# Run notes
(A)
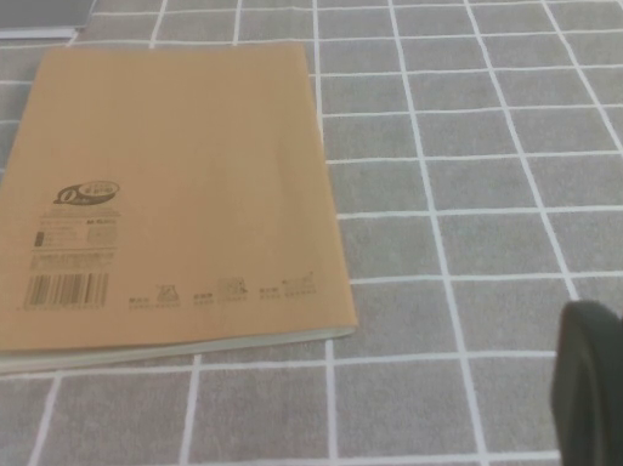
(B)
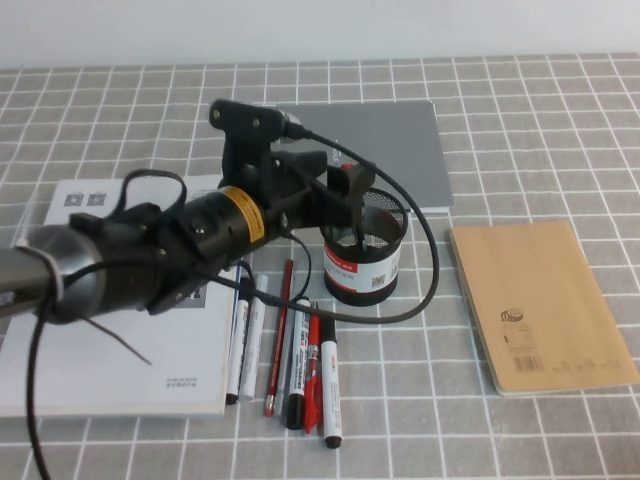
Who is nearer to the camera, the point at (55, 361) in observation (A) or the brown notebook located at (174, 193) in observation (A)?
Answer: the point at (55, 361) in observation (A)
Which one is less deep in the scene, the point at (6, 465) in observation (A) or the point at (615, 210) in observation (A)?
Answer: the point at (6, 465) in observation (A)
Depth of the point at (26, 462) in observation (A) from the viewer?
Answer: 255 mm
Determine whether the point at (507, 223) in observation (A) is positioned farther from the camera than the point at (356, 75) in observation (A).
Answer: no
